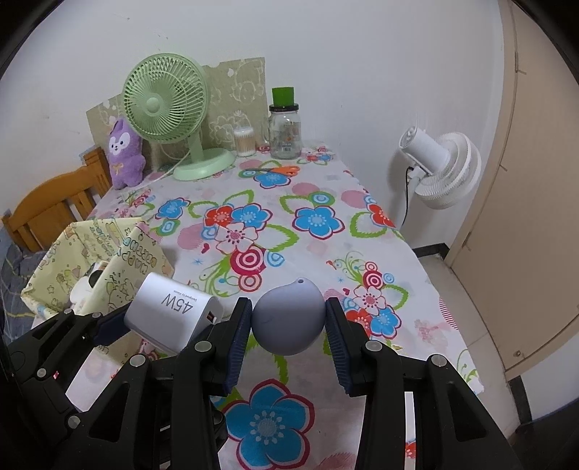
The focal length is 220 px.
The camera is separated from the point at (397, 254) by 0.289 metres.
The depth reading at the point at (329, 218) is 0.353 metres.
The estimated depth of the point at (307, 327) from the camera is 0.108 metres.
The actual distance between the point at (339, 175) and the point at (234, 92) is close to 0.385 metres.
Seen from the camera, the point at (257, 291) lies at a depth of 0.258 metres.
